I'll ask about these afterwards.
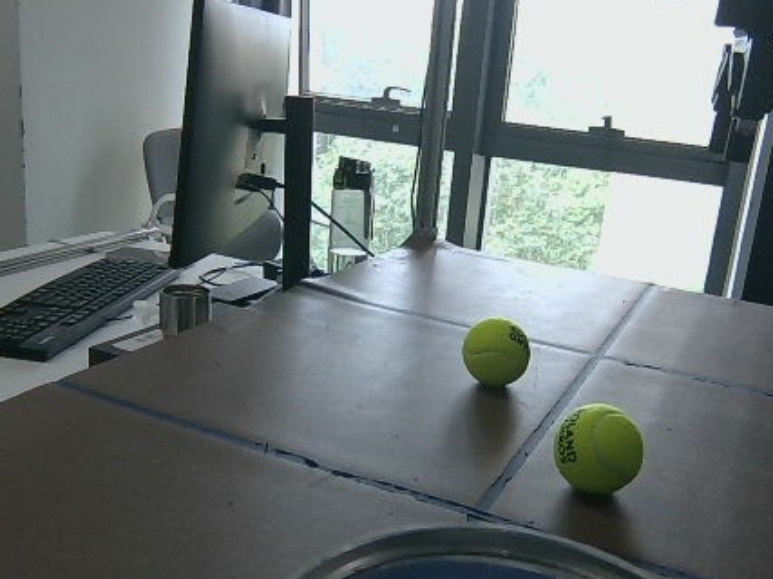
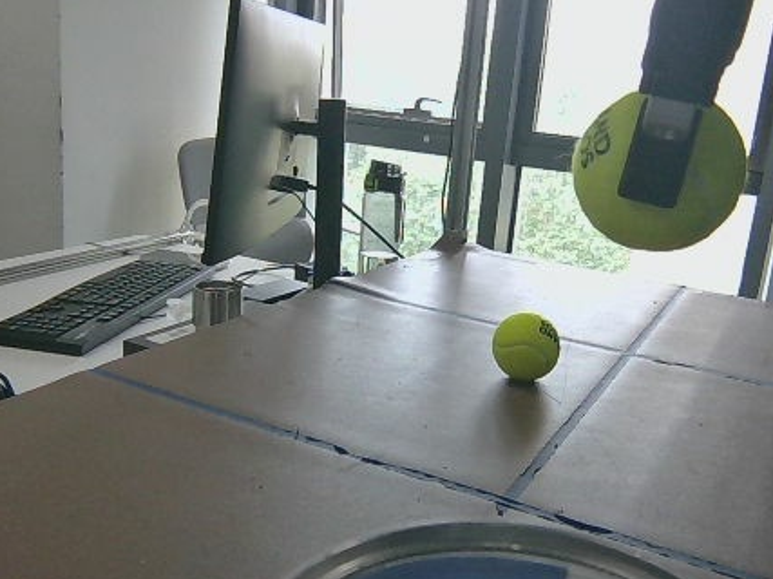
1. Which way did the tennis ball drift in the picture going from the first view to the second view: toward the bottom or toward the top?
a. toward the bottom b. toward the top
b. toward the top
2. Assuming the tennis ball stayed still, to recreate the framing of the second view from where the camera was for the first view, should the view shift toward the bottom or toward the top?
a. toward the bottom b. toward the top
a. toward the bottom
